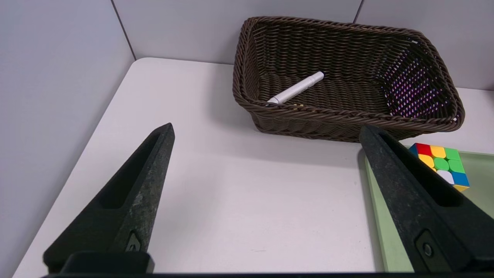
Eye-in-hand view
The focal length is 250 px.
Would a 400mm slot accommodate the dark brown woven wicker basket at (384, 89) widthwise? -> yes
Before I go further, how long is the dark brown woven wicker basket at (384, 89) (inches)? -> about 11.8in
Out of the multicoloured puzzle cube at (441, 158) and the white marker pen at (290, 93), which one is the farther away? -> the white marker pen
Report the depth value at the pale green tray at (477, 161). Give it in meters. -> about 0.381m
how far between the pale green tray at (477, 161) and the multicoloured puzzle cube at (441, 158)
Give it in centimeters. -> about 12.2cm
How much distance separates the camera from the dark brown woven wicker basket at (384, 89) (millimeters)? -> about 449mm
